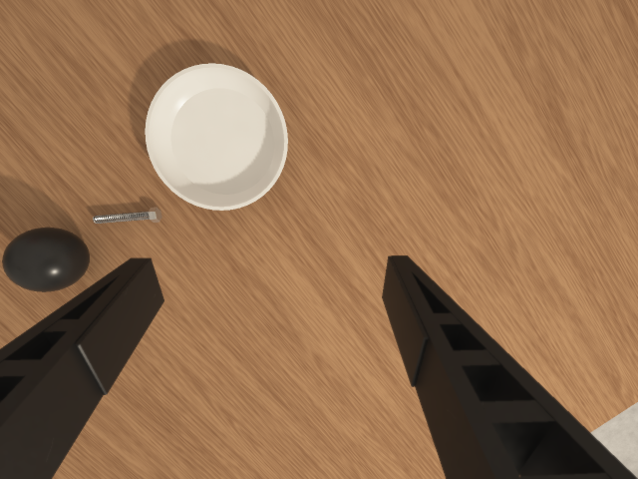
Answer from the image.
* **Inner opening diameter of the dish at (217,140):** 8.7 cm
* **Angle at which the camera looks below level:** 79 degrees
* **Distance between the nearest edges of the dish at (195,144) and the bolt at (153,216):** 2.2 cm
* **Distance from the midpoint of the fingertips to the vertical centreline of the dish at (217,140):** 7.2 cm
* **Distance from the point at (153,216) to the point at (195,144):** 5.8 cm
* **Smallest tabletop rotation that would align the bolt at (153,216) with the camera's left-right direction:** 4 degrees
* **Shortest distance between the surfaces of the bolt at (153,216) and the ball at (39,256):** 1.4 cm
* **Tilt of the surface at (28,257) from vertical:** 69 degrees
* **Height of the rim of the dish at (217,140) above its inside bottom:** 1.4 cm
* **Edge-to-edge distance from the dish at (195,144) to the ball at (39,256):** 7.0 cm
